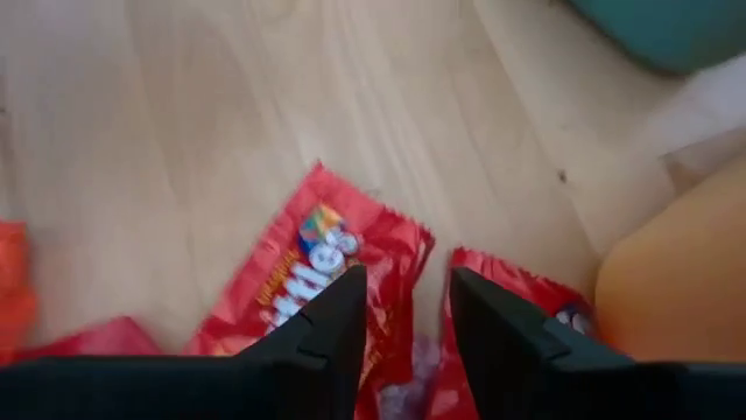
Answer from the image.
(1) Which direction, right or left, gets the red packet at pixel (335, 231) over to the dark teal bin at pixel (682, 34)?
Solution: right
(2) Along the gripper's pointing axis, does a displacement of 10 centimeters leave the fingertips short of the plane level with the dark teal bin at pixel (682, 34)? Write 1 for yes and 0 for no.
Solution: 0
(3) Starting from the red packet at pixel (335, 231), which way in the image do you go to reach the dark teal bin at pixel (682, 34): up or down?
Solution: up
